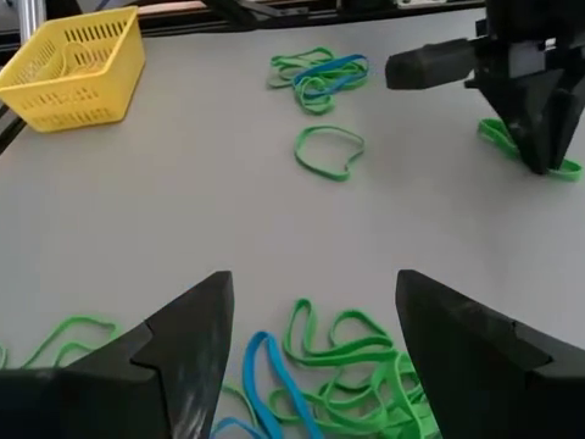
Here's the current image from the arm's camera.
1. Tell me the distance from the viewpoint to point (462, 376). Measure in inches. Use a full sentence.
Point (462, 376) sits 3.0 inches from the camera.
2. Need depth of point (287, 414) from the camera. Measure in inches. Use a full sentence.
Point (287, 414) has a depth from the camera of 7.4 inches.
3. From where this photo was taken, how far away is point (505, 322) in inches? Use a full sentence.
The distance between the lens and point (505, 322) is 3.0 inches.
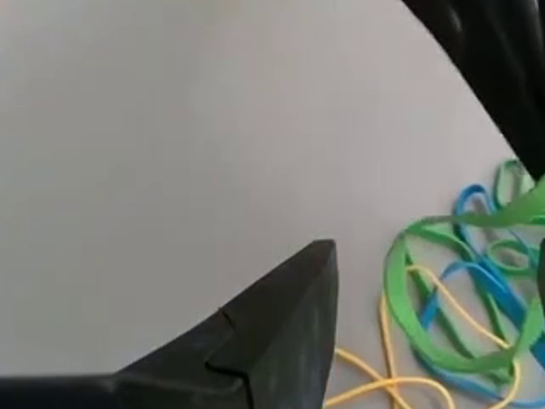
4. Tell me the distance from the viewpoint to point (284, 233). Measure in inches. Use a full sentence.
Point (284, 233) sits 10.1 inches from the camera.
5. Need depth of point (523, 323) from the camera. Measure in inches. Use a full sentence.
Point (523, 323) has a depth from the camera of 8.8 inches.
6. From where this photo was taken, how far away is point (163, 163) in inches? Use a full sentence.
The distance between the lens and point (163, 163) is 11.0 inches.
